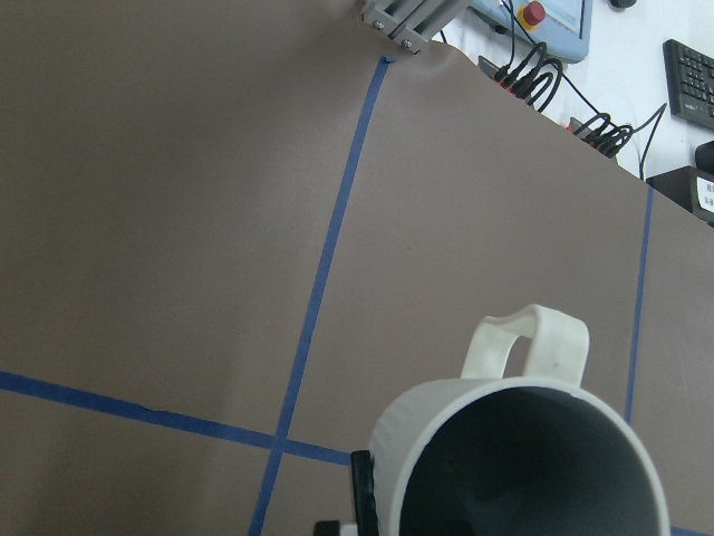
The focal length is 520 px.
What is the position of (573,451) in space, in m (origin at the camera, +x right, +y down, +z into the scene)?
(0.082, 0.068, 0.196)

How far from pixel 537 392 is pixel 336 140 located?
12.47 inches

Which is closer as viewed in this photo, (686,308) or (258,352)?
(258,352)

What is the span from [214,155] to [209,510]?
10.02 inches

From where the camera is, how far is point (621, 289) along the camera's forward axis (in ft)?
1.977

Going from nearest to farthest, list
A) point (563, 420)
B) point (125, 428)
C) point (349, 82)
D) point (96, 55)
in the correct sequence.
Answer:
point (563, 420), point (125, 428), point (96, 55), point (349, 82)

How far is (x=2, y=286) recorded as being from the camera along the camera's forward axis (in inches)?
12.49

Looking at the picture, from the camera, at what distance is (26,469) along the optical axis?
0.309m

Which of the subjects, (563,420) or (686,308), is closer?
(563,420)

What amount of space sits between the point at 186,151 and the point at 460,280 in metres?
0.266

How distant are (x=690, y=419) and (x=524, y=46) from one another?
1.745 ft

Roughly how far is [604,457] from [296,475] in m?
0.258

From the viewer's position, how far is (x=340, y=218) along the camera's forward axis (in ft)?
1.435

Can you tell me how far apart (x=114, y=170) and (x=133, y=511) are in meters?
0.227

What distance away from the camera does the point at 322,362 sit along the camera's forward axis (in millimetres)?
411

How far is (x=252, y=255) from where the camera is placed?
0.396m

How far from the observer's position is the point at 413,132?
48.8 centimetres

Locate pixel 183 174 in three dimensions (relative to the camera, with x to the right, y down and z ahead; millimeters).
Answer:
(-128, -71, 380)

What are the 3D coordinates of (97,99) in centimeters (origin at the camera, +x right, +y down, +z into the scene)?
(-18.0, -11.9, 35.9)

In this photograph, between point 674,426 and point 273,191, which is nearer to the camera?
point 273,191

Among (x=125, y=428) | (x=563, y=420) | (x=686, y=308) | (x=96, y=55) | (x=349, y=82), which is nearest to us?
(x=563, y=420)

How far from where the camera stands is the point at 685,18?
97.9 centimetres

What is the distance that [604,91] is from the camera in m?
0.816
